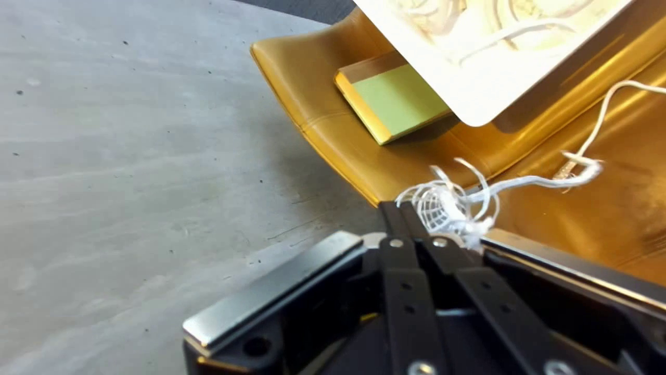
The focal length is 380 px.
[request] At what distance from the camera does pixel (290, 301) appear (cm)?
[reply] 10.0 cm
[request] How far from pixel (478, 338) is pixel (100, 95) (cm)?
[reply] 60.2 cm
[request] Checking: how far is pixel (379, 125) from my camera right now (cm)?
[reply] 59.1 cm
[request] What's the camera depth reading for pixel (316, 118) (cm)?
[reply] 57.3 cm
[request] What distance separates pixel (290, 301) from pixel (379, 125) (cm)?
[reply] 51.3 cm
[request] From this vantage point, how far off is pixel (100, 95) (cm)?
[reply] 53.9 cm
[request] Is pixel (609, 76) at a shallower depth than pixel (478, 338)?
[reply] no
